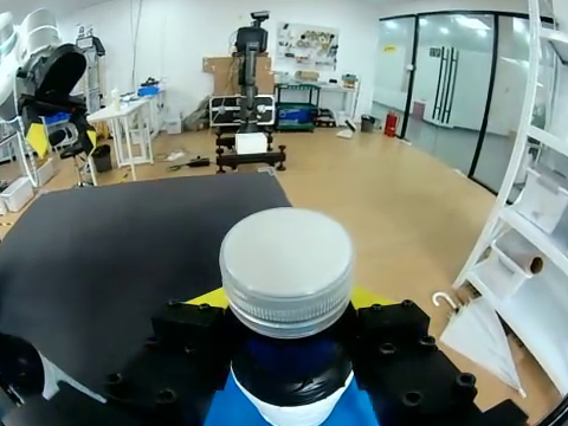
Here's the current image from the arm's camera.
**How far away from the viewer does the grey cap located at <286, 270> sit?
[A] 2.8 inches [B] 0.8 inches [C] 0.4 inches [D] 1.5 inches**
A

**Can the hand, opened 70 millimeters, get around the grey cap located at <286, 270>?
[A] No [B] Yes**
B

